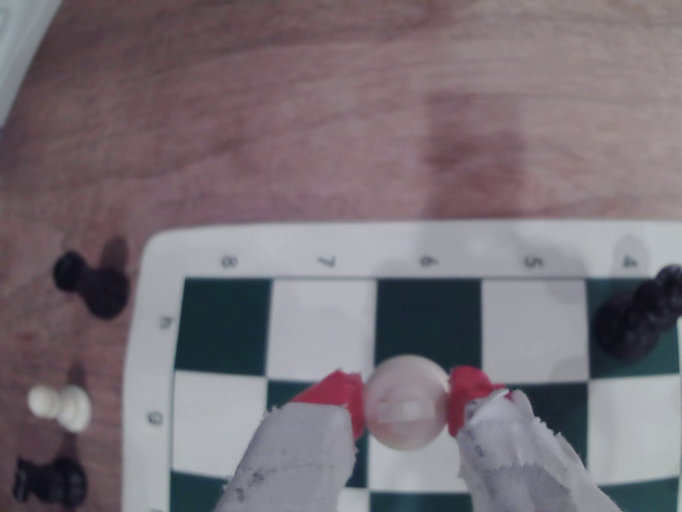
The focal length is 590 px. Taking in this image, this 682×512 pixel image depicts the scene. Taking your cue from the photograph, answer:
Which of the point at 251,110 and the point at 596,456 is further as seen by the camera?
the point at 251,110

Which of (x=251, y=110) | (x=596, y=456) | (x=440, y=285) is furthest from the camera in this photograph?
(x=251, y=110)

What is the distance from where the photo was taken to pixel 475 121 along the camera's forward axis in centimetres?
22.7

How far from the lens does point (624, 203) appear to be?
0.204 m

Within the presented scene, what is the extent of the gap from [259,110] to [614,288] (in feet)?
0.533

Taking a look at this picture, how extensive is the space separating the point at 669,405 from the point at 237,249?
0.568 ft

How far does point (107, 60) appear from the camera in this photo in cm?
27.8

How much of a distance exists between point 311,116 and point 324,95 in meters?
0.012

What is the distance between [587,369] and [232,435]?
127 millimetres

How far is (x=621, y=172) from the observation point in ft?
0.683

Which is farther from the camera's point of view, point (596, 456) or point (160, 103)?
point (160, 103)

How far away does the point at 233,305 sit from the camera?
21.5cm

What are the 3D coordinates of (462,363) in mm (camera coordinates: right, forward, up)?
(41, 194, -37)

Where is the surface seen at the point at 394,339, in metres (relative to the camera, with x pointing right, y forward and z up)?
(0.018, 0.201, -0.029)

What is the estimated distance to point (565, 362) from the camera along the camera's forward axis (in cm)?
18.8

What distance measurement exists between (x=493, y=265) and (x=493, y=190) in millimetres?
30

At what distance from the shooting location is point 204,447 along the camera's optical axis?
198 mm

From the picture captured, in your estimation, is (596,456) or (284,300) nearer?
(596,456)

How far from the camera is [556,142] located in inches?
8.56

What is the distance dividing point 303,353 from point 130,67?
0.180 meters

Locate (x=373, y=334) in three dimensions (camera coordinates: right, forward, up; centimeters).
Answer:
(1.1, 20.3, -2.7)

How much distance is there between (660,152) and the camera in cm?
20.8

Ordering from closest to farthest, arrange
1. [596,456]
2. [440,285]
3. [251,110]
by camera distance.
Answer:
[596,456]
[440,285]
[251,110]
